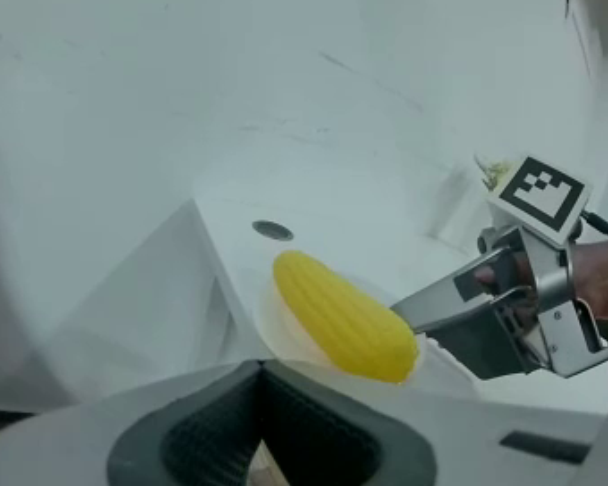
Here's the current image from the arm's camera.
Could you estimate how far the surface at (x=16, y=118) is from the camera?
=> ~24.6 centimeters
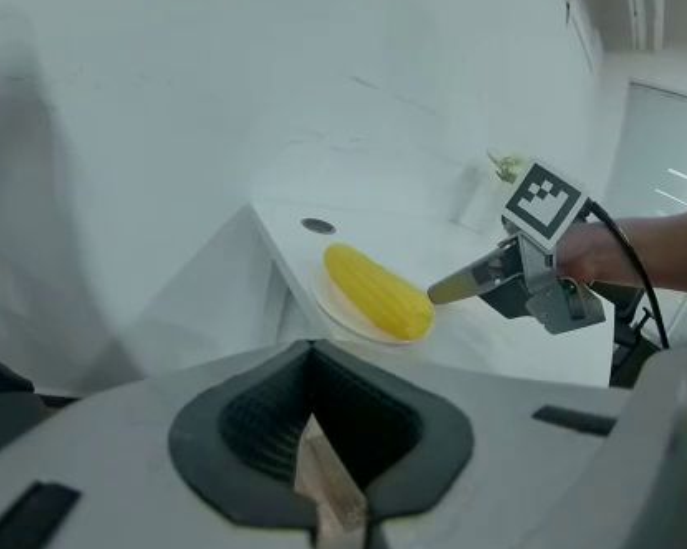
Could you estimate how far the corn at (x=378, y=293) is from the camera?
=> ~26.8 centimeters
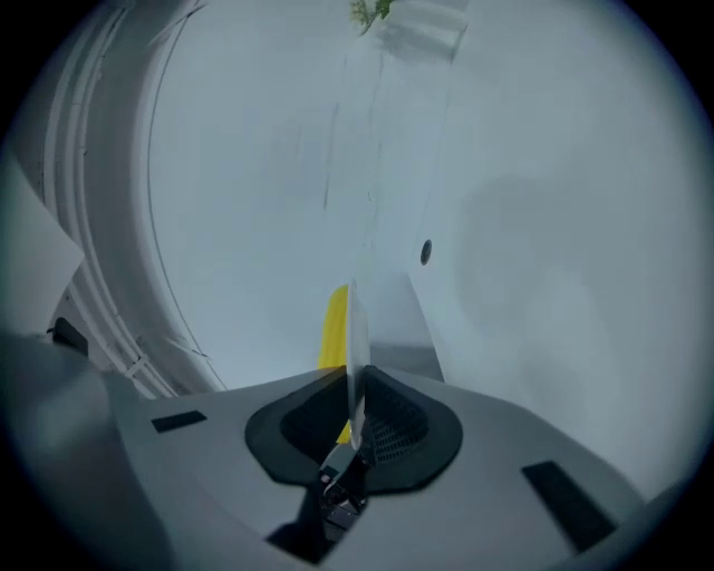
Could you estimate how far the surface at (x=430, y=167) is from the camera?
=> ~42.8 centimeters
